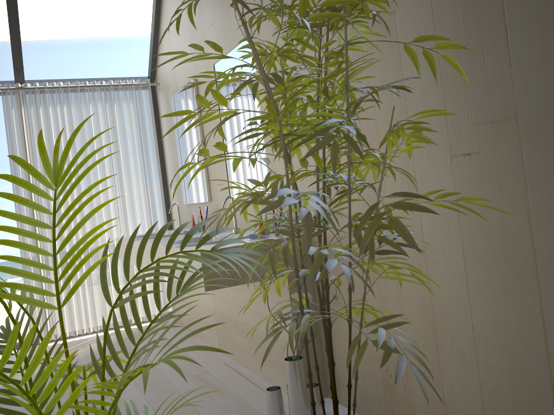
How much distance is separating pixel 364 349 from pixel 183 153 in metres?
3.25

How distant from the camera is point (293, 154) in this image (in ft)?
6.06

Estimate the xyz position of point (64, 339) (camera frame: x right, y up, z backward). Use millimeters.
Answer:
(-420, -260, -1116)

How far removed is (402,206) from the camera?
1180 mm

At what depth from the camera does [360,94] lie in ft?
6.99

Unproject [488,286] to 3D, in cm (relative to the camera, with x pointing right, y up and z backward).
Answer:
(62, -23, -167)

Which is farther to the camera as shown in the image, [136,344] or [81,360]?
[81,360]

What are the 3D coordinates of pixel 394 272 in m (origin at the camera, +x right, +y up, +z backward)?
(0.26, -0.15, -1.28)

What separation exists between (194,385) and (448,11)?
232cm

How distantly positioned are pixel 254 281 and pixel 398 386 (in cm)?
76

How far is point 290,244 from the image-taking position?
1.62 m

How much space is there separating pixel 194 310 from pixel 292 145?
2742mm

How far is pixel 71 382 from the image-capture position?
113 centimetres

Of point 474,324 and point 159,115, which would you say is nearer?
point 474,324

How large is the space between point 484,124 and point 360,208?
729 mm

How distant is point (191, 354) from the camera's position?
371 cm

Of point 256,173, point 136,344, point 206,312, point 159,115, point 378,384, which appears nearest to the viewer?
point 136,344

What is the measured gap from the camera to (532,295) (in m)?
1.53

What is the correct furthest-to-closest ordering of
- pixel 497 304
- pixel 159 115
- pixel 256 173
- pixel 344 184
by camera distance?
pixel 159 115 > pixel 256 173 > pixel 497 304 > pixel 344 184

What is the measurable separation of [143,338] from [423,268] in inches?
41.6

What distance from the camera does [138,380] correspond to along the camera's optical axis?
329cm

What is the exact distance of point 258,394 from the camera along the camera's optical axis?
111 inches

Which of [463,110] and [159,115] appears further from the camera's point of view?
[159,115]
